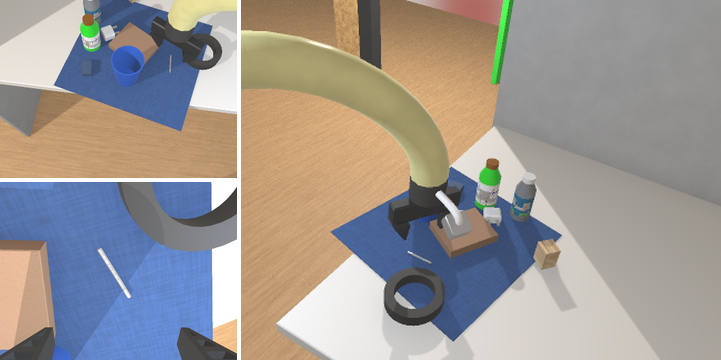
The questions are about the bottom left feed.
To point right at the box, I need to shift 8.0 cm to the left and 0.4 cm up.
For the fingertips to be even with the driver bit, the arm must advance 6.5 cm.
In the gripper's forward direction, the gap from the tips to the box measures 4.4 cm.
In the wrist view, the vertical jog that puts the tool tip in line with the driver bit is 1.0 cm up.
